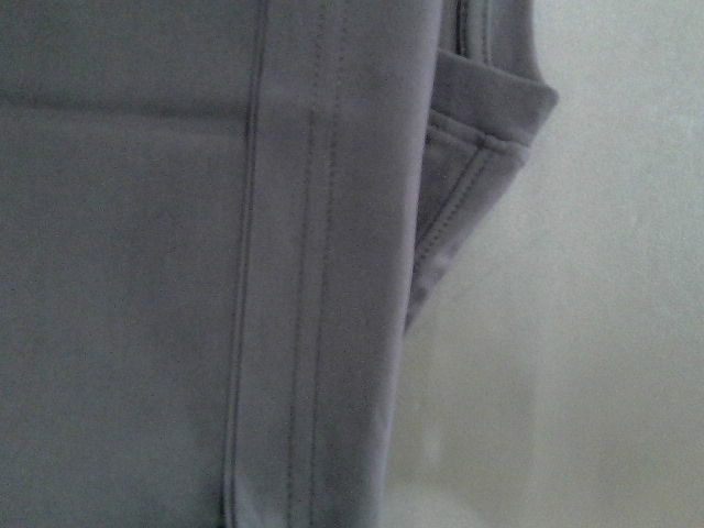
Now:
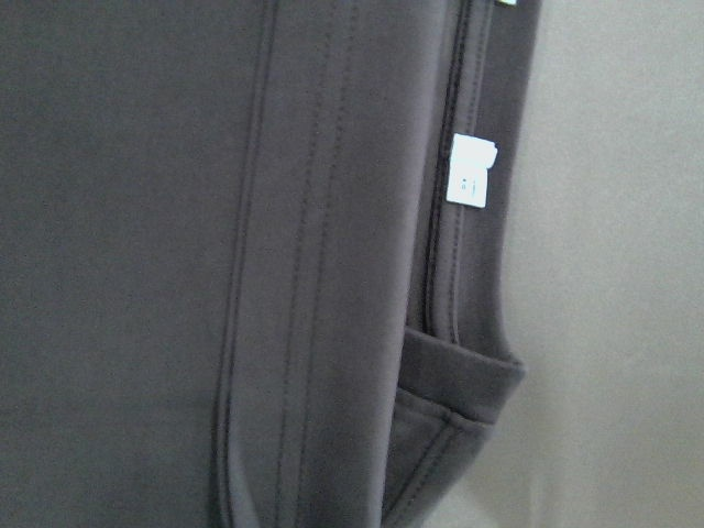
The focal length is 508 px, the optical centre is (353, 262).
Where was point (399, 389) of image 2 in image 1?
[434, 110]
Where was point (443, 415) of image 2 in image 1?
[478, 138]
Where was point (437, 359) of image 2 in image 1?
[471, 79]
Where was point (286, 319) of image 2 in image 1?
[321, 28]
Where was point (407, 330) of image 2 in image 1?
[441, 49]
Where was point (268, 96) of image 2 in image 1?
out of view
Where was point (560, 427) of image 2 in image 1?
[591, 165]
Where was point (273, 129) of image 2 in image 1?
out of view
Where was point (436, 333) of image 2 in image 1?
[469, 56]
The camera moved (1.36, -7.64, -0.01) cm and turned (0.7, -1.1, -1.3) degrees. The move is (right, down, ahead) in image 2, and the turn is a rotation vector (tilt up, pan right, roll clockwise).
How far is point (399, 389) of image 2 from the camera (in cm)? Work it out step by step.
Same point in image 1: (434, 110)
Lens distortion: small
With the camera's turn undone = (434, 110) rotated by (-0.7, 1.1, 1.3) degrees = (447, 118)
Parallax in y = 118 - 389 = -271 px
Pixels from centre = 118 - 262 = -144 px
Depth = (focal length · move down - pixels from centre · move ahead) / parallax = (508 · (-7.64) - (-144) · (-0.01)) / (-271) = (-3881.12 - 1.44) / (-271) = -3882.56 / (-271) = 14.3 cm
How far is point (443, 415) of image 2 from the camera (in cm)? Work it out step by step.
Same point in image 1: (478, 138)
Lens distortion: small
With the camera's turn undone = (478, 138) rotated by (-0.7, 1.1, 1.3) degrees = (491, 147)
Parallax in y = 147 - 415 = -268 px
Pixels from centre = 147 - 262 = -115 px
Depth = (focal length · move down - pixels from centre · move ahead) / parallax = (508 · (-7.64) - (-115) · (-0.01)) / (-268) = (-3881.12 - 1.15) / (-268) = -3882.27 / (-268) = 14.5 cm
